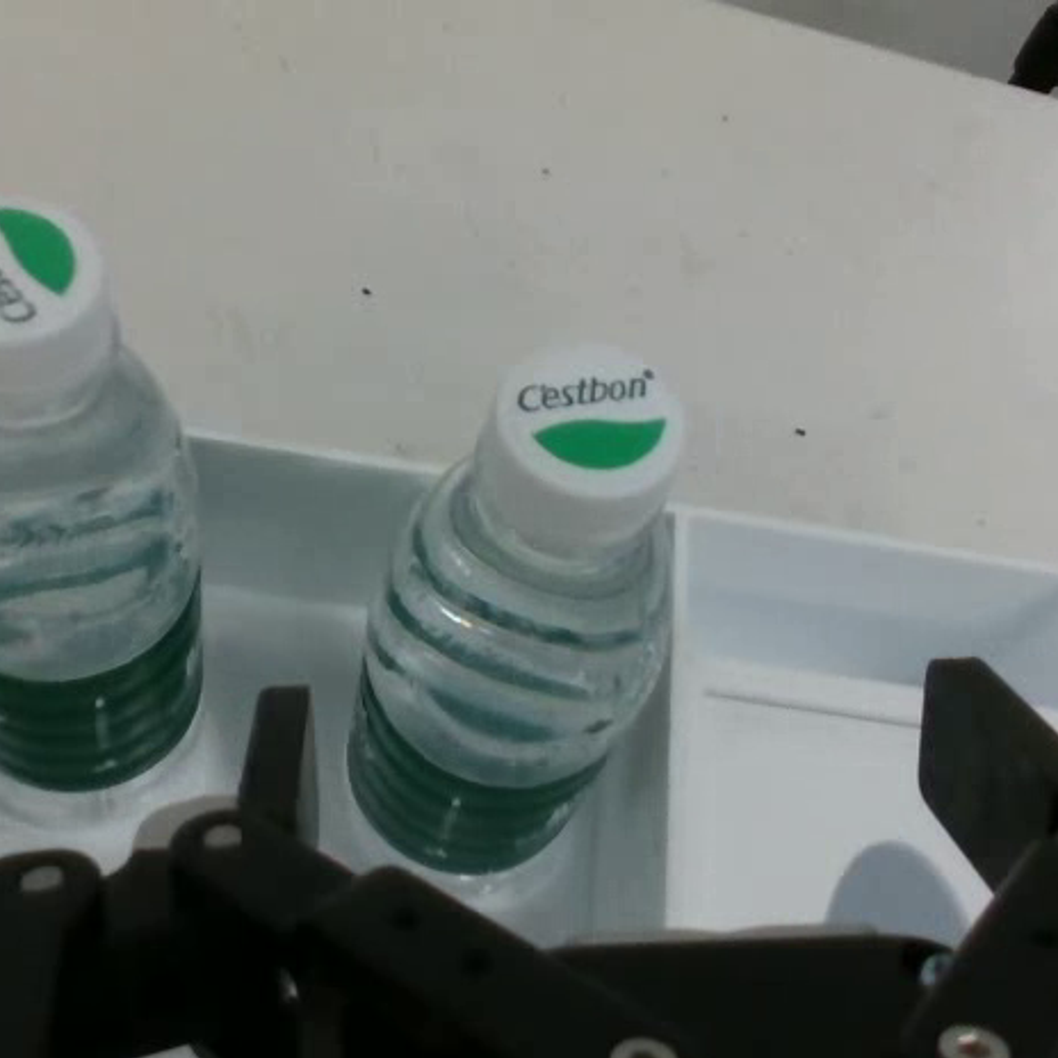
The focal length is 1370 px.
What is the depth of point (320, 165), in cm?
49.7
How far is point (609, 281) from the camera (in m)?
0.482
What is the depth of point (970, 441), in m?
0.459
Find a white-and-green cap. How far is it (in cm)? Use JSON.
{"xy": [578, 454], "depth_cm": 20.6}
